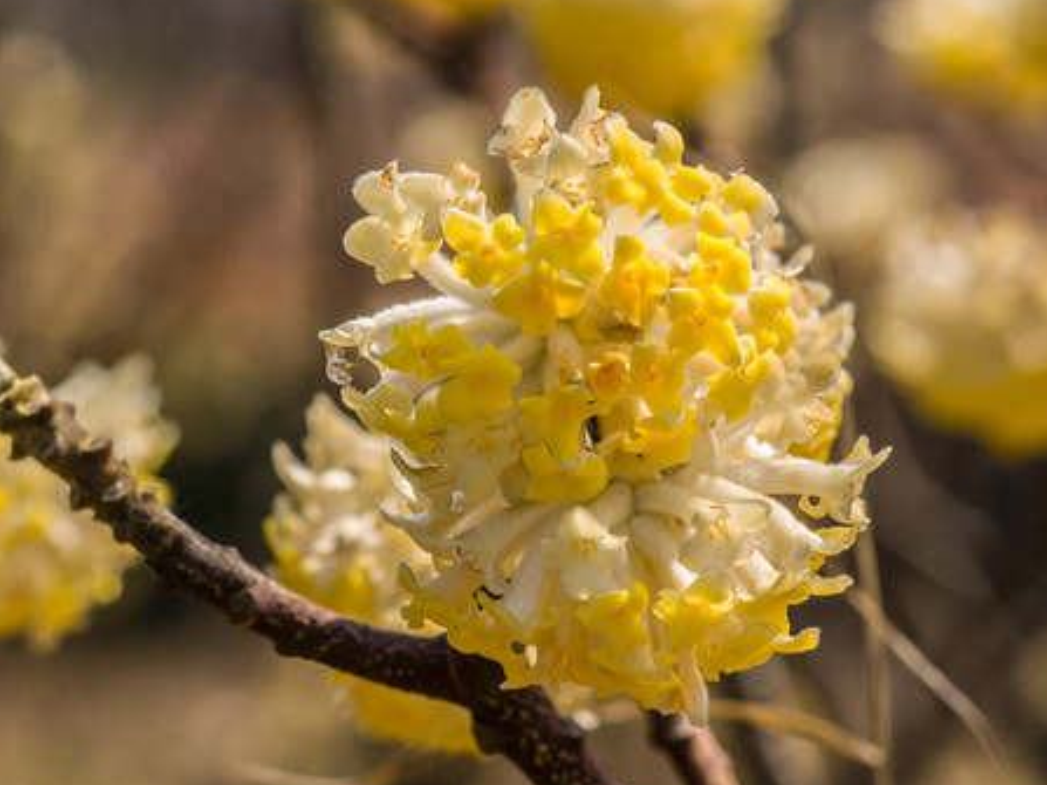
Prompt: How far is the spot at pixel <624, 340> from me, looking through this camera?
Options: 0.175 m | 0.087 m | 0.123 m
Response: 0.175 m

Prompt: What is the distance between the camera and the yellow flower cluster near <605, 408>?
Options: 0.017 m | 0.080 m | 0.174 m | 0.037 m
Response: 0.174 m

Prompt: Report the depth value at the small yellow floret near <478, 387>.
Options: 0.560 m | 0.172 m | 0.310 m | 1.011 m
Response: 0.172 m

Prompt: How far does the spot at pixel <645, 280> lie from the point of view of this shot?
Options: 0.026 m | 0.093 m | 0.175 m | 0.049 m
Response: 0.175 m

